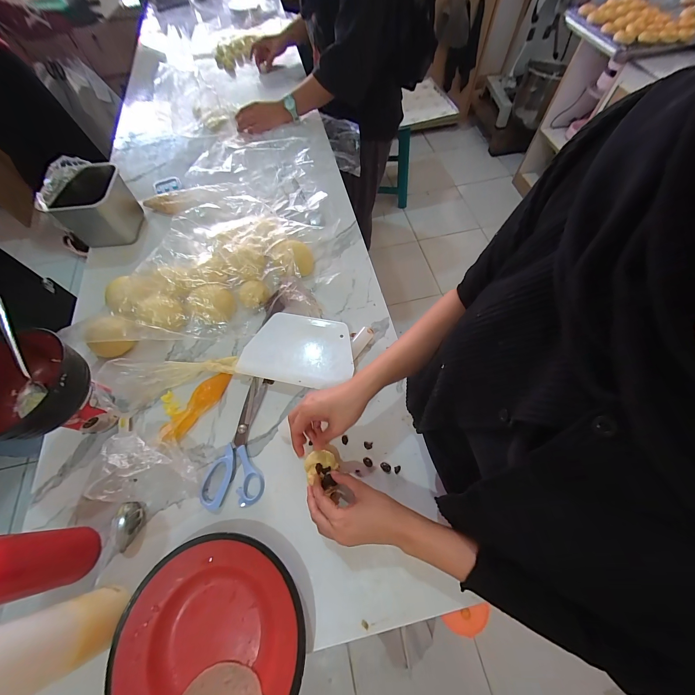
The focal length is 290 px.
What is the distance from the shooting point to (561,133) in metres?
1.683

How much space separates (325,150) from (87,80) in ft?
5.371

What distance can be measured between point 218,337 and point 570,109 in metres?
2.185

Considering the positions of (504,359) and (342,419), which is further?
(342,419)

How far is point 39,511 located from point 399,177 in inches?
87.17

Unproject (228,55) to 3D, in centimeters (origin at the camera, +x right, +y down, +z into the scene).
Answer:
(-42.1, -103.0, 103.8)

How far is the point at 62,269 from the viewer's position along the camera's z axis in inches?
69.59

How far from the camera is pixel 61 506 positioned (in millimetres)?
424

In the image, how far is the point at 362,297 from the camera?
569 millimetres

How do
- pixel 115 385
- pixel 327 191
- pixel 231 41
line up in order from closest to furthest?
pixel 115 385 → pixel 327 191 → pixel 231 41

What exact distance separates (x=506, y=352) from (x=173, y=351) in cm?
53.1

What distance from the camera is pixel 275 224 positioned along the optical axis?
598mm

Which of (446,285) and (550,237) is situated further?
(446,285)

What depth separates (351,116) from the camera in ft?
3.005

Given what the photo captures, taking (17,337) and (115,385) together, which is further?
(115,385)

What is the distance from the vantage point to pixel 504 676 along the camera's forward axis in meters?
0.967

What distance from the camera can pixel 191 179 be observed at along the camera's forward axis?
0.700m

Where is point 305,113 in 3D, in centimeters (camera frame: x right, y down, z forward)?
(-12.2, -67.7, 85.4)

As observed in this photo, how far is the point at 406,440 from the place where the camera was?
448mm

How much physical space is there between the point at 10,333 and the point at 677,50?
219.5cm

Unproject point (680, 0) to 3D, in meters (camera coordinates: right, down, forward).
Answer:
(1.395, -1.457, 1.236)

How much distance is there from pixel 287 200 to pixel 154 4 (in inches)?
61.24

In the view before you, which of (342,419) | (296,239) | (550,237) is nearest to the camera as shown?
(550,237)
